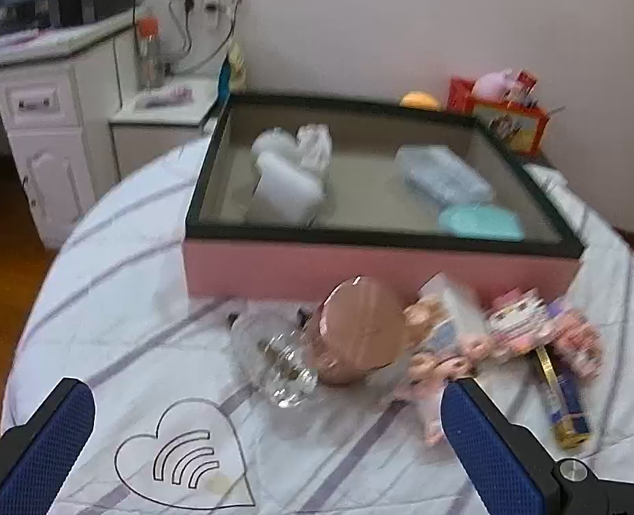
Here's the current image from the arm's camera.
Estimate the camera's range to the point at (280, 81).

142.2 cm

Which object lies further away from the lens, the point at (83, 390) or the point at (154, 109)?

The point at (154, 109)

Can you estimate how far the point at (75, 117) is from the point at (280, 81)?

74.4 cm

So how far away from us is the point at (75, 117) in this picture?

95.8 cm

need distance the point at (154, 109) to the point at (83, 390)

127.0 cm

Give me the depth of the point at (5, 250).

123.2 cm

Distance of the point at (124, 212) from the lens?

32.2 cm

